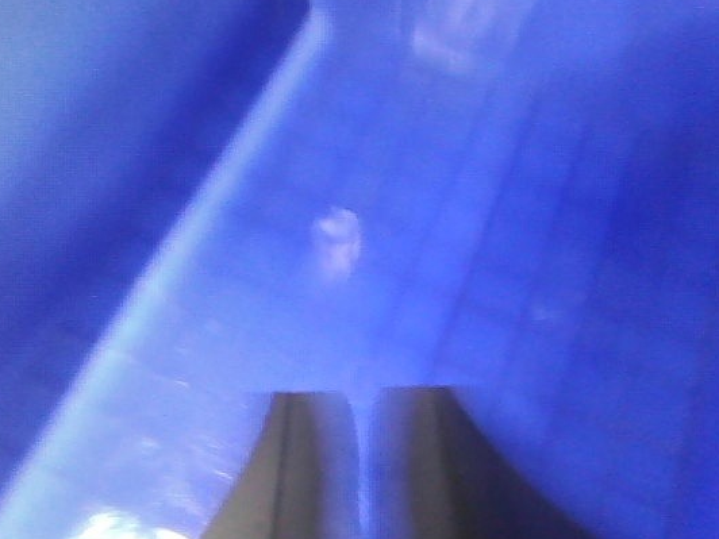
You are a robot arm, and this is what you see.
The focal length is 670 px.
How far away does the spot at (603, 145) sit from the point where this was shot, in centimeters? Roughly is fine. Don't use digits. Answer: Forty-three centimetres.
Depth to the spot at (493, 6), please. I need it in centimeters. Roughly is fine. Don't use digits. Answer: Thirty-eight centimetres.
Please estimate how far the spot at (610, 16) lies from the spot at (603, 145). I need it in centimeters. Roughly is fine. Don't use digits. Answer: Nine centimetres.
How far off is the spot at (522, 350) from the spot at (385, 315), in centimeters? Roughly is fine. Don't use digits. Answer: Eight centimetres.
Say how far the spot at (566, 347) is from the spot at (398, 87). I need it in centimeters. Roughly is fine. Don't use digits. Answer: Twenty centimetres.
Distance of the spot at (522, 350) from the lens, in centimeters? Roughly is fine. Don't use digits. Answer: Thirty-six centimetres.
